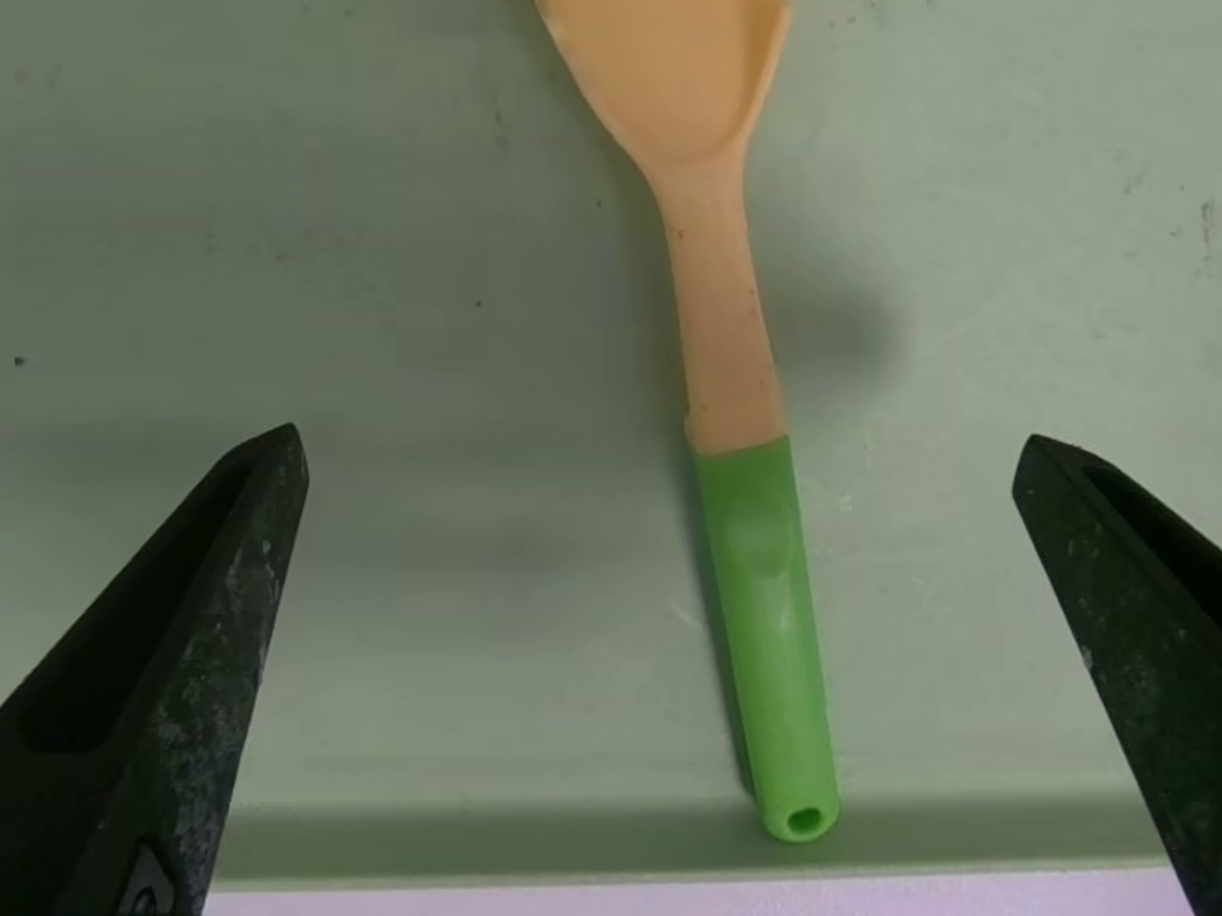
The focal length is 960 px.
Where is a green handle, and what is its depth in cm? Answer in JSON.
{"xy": [772, 643], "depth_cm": 15.1}
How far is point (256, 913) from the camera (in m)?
0.175
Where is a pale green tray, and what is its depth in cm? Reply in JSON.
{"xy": [80, 244], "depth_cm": 13.5}
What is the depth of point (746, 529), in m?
0.144
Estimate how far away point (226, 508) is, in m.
0.103
